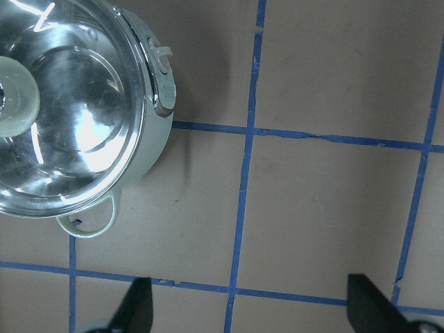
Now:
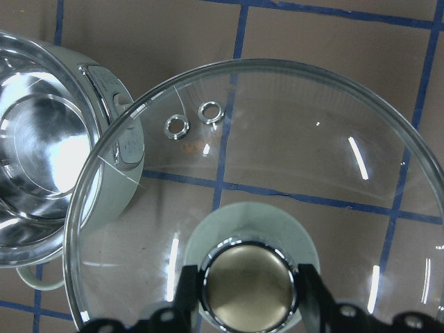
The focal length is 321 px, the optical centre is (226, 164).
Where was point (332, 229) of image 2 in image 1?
[364, 169]
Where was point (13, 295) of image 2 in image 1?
[47, 259]
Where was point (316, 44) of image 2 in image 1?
out of view
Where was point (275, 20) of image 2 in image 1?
out of view
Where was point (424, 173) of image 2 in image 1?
out of view
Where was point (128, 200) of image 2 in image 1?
[161, 150]
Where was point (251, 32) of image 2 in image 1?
out of view
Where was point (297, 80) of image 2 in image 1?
out of view
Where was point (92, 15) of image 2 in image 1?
out of view
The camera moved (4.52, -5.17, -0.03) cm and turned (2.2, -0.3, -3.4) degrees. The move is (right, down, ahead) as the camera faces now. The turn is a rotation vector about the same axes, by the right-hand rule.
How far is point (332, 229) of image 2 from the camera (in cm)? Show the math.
Same point in image 1: (364, 169)
Lens distortion: small
Without the rotation = (364, 169) rotated by (-2.2, 0.3, 3.4) degrees = (365, 190)
Disparity in y = 190 - 229 = -39 px
Pixels from centre = 190 - 164 = 26 px
Depth = (focal length * move down - pixels from centre * move ahead) / disparity = (321 * (-5.17) - 26 * (-0.03)) / (-39) = (-1659.57 - (-0.78)) / (-39) = -1658.79 / (-39) = 42.5 cm
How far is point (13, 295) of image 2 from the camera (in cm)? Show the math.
Same point in image 1: (47, 259)
Lens distortion: small
Without the rotation = (47, 259) rotated by (-2.2, 0.3, 3.4) degrees = (41, 261)
Disparity in y = 261 - 295 = -34 px
Pixels from centre = 261 - 164 = 97 px
Depth = (focal length * move down - pixels from centre * move ahead) / disparity = (321 * (-5.17) - 97 * (-0.03)) / (-34) = (-1659.57 - (-2.91)) / (-34) = -1656.66 / (-34) = 48.7 cm
